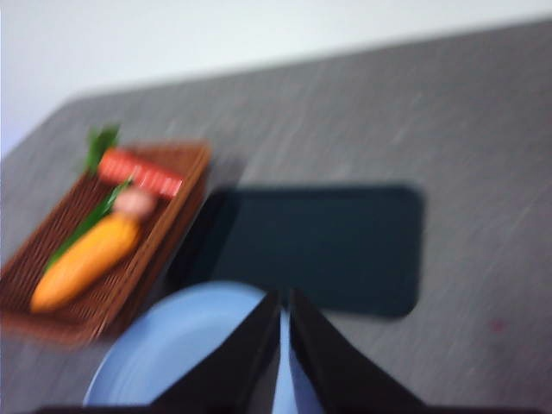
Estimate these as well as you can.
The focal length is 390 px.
What's the distance to the corn near (x=87, y=260) from the camera position?
The camera is 44.2 cm from the corn near (x=87, y=260).
the depth at the plate near (x=173, y=354)?
That's 37.6 cm.
distance the plate near (x=173, y=354) and the corn near (x=87, y=260)
About 15.6 cm, straight-line.
Hey, which is nearer the camera, the spot at (x=90, y=216) or the spot at (x=14, y=131)?
The spot at (x=90, y=216) is closer to the camera.
What is the direct line distance between the spot at (x=90, y=216) and the spot at (x=391, y=156)?
Roughly 39.3 cm in a straight line.
What's the distance to the spot at (x=318, y=199) from the camera position?
I'd estimate 45.4 cm.
